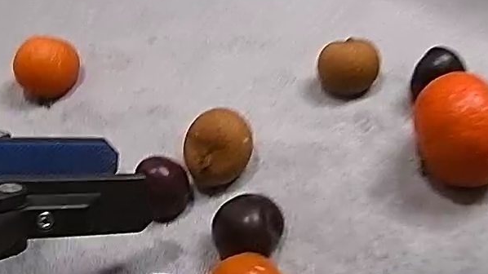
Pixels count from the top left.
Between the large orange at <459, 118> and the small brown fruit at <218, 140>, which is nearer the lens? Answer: large orange
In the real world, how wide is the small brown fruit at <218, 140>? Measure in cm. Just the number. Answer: 2.8
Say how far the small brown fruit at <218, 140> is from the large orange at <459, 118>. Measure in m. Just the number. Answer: 0.085
